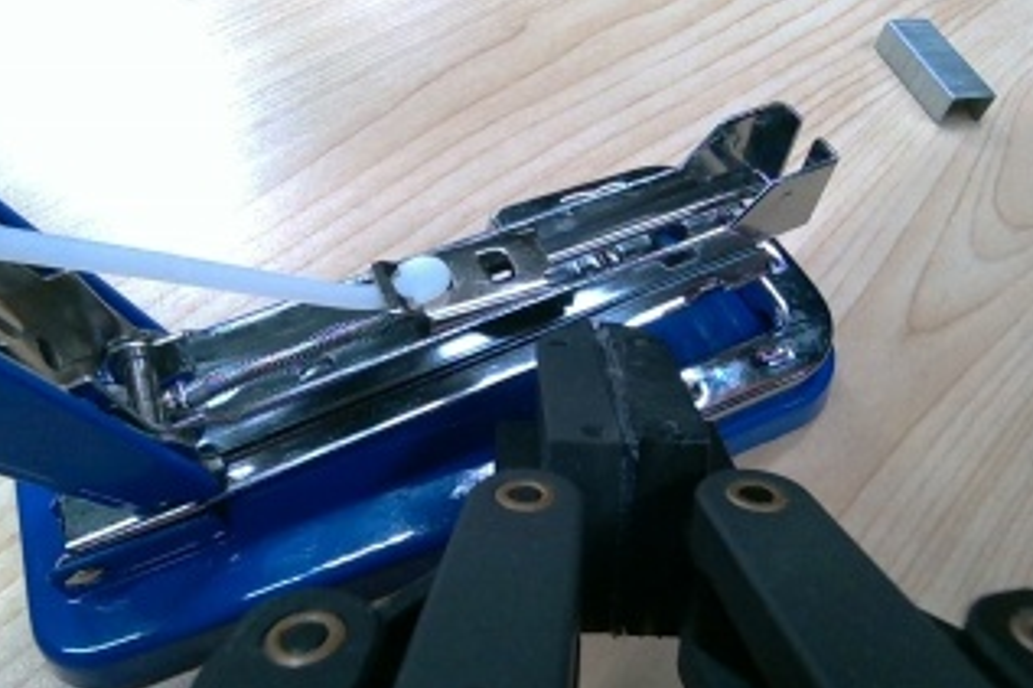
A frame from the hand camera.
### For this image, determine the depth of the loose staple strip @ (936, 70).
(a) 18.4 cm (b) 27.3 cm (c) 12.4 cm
(a) 18.4 cm

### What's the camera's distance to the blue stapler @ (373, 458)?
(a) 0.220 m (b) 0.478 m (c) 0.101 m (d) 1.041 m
(c) 0.101 m

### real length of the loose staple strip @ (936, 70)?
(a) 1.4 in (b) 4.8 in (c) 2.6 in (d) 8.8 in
(a) 1.4 in

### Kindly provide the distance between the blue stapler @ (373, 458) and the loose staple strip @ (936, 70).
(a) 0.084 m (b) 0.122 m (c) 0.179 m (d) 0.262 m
(c) 0.179 m

